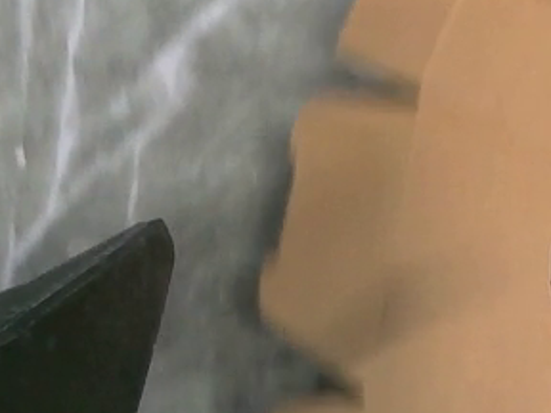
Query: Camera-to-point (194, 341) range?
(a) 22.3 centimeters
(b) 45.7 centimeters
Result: a
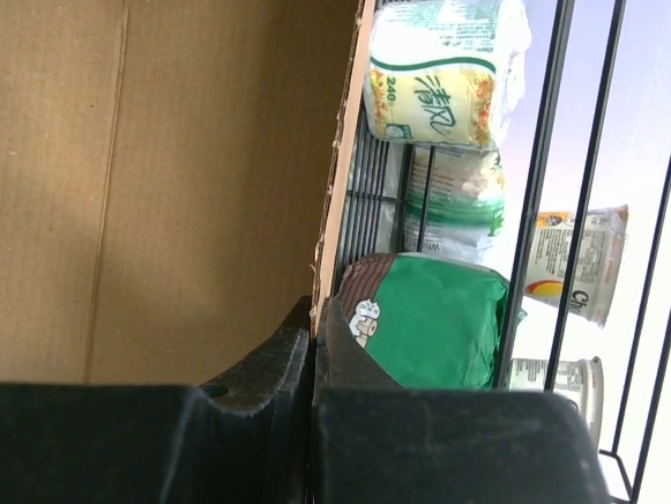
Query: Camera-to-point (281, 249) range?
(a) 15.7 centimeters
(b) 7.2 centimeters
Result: a
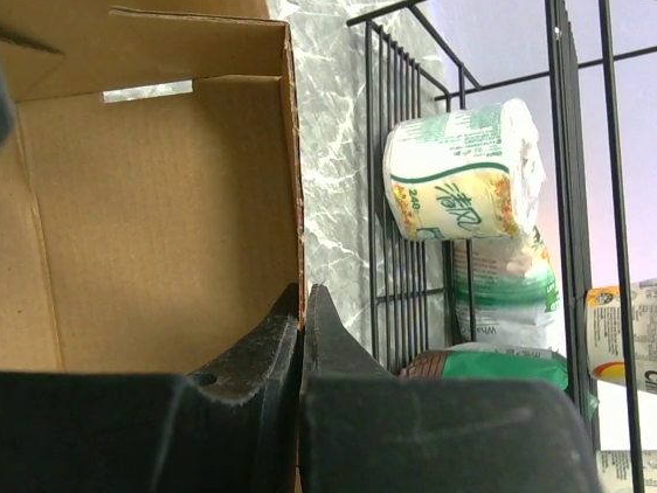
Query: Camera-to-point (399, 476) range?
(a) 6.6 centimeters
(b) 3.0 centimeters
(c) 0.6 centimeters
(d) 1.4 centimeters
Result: b
